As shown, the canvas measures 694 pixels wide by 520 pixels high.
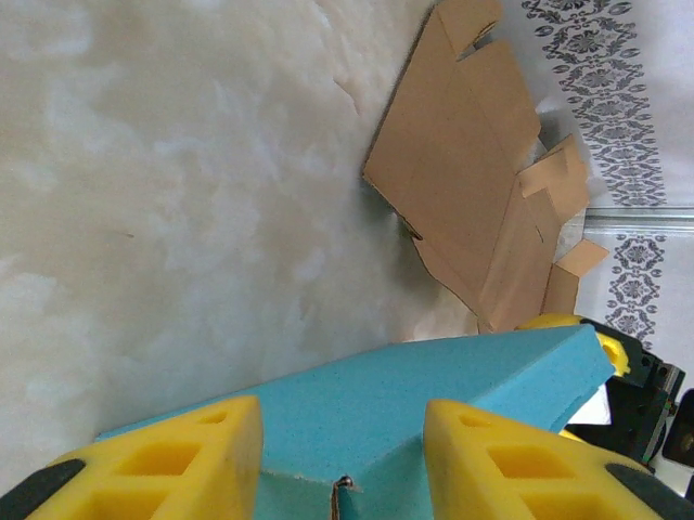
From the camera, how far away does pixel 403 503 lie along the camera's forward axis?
89mm

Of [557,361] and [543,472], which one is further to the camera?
[557,361]

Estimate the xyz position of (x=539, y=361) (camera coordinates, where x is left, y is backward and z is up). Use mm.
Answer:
(-73, -156, -36)

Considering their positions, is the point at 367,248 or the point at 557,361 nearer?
the point at 557,361

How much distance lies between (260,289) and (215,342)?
34 mm

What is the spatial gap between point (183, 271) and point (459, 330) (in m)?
0.275

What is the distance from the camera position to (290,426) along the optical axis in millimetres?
125

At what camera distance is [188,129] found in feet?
0.587

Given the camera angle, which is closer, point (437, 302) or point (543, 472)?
point (543, 472)

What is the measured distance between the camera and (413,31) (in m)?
0.293

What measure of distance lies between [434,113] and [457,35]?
0.215 feet

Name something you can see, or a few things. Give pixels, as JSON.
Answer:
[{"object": "teal outer wall", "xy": [434, 394]}]

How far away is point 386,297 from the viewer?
0.297 metres

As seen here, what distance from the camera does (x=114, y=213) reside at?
0.160 m

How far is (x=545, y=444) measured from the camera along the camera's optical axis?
7.0cm

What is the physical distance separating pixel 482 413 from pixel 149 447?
0.198ft

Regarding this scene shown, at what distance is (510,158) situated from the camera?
41.8 centimetres

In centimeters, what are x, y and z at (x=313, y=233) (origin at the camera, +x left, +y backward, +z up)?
(1.4, -23.9, 1.7)
